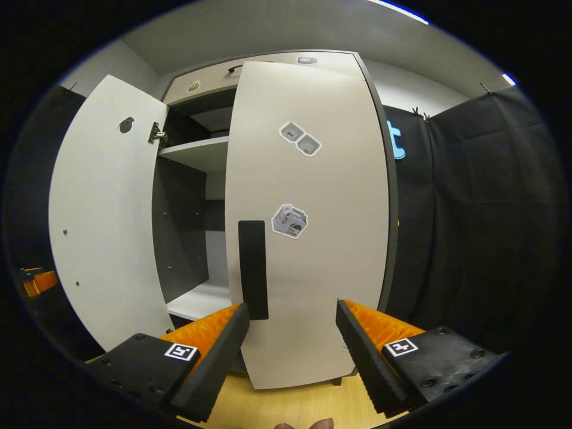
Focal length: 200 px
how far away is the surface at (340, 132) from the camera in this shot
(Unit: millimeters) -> 286 mm.
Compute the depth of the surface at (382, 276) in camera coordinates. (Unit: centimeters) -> 28.1 cm.
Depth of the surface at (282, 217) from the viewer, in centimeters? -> 28.7 cm.
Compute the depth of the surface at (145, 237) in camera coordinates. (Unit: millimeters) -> 324 mm.
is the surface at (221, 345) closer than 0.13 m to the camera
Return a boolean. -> True
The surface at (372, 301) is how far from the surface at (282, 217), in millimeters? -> 233 mm.
